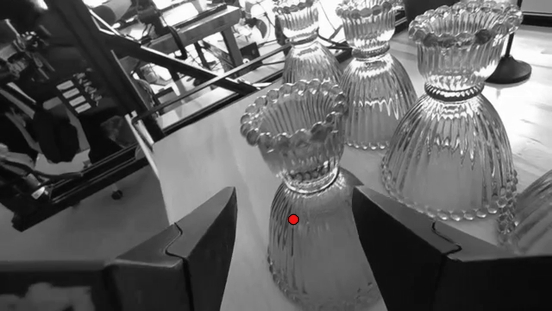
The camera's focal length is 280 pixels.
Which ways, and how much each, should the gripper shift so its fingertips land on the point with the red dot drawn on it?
0.1 in left, then 0.5 in down, then 0.2 in forward

